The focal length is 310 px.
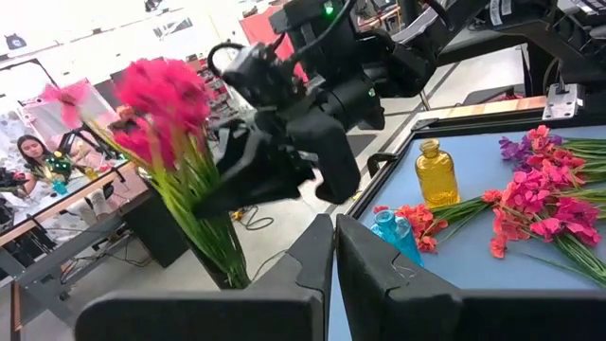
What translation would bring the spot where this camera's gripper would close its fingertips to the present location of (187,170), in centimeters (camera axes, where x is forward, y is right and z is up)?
(10.8, -9.4, 2.1)

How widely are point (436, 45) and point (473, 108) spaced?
60.4 centimetres

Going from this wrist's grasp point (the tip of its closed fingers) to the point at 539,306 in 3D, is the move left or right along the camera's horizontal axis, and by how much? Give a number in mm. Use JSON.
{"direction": "right", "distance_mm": 17}

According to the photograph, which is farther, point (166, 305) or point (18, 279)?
point (18, 279)

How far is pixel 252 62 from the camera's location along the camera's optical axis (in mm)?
227

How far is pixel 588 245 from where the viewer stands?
1.272 ft

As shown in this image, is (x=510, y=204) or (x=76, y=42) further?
(x=76, y=42)

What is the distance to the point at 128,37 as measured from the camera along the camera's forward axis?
4.335m

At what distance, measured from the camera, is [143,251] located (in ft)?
9.739

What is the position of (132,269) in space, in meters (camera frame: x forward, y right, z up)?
(2.782, -1.588, -0.880)

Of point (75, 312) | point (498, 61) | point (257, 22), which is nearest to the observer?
point (75, 312)

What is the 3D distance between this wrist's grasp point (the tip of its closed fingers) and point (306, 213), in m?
2.326

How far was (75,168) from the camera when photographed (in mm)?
2677

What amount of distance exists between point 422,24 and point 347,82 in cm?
13.1

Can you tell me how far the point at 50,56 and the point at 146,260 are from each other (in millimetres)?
2695

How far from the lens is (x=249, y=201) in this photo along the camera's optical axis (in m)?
0.236

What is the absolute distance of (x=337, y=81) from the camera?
0.952ft

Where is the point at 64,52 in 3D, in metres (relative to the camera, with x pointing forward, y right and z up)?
(3.632, -2.885, 1.445)

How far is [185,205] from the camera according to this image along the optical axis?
0.220m

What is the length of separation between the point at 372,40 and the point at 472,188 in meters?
0.413

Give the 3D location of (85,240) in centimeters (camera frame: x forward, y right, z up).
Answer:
(254.9, -184.7, -56.1)

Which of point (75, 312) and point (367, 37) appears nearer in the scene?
point (367, 37)

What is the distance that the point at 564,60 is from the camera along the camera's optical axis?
0.521m

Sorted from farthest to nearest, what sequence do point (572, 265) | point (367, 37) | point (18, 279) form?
point (18, 279)
point (572, 265)
point (367, 37)

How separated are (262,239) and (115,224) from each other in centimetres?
135.8

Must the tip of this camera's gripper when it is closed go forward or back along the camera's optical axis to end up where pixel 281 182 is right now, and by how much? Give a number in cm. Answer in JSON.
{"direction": "forward", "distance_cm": 12.9}

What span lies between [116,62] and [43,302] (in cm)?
317.6
